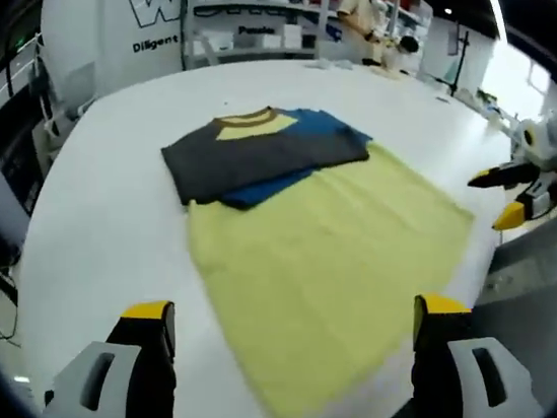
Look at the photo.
Find the distance between pixel <254, 67> and the camera. (Unit: cm) Return JSON.
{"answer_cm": 79.2}
Taking 30 centimeters as the threshold, is pixel <384, 226> beyond it from the camera? Return JSON.
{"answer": false}
What is the distance between pixel <216, 258> and pixel <355, 302>, measured point to point? (Unit: cm) Return JSON.
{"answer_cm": 13.4}
Between pixel <384, 226> and pixel <186, 123>, what's the distance? (Unit: cm) Return JSON.
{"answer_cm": 40.0}
From this vantage point, how far off is pixel <216, 258>? (Unit: cm) Return JSON.
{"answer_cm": 19.5}
Does the gap between the lens and pixel <182, 244> exceed 11 centimeters? Return JSON.
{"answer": true}
In this picture, how far from the camera is pixel <186, 123>? (Unit: cm) Return JSON.
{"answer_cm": 38.5}
Next, the distance between pixel <182, 244> and pixel <254, 67>. (Unit: cm) Return JSON.
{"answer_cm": 87.9}
